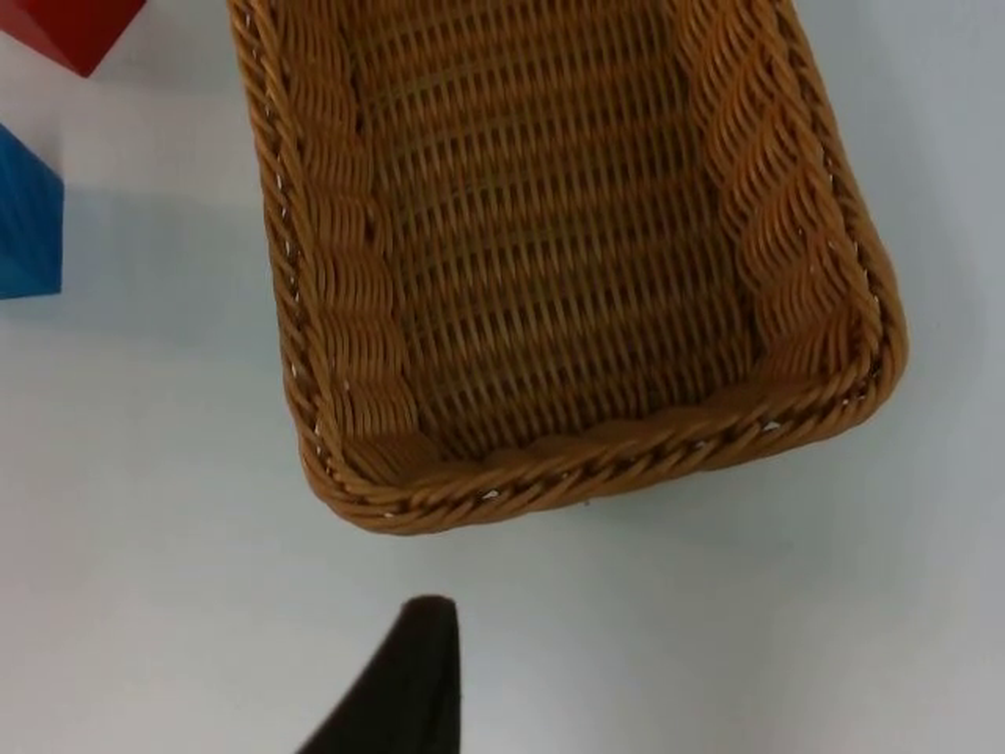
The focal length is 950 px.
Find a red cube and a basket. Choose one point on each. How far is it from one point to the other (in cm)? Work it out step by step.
Red cube: pixel (71, 24), depth ≈ 38.1 cm
Basket: pixel (597, 462), depth ≈ 28.9 cm
Offset in the image plane ≈ 26.0 cm
Depth offset = 38.1 − 28.9 = 9.2 cm
Distance = √(offset in the image plane² + depth offset²) = √(26.0² + 9.2²) = 27.6 cm
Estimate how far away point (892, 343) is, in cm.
29.1
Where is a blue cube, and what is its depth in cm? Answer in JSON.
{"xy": [24, 220], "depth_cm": 36.0}
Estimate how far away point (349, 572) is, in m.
0.349
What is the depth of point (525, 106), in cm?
37.7
